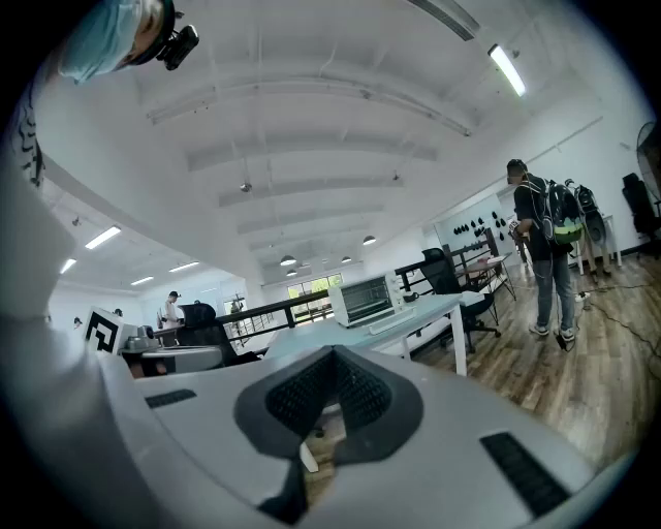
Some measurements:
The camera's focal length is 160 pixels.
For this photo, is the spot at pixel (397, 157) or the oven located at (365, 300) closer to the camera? the oven located at (365, 300)
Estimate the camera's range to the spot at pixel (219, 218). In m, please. 3.48 m
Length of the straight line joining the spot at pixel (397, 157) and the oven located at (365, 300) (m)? 3.88 m
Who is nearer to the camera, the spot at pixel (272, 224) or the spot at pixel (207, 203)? the spot at pixel (207, 203)
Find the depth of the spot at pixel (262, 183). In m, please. 3.12 m
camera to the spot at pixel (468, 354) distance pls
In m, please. 1.19 m
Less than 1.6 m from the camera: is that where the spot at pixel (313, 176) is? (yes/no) no
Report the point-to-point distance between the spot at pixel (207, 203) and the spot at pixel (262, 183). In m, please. 1.40 m
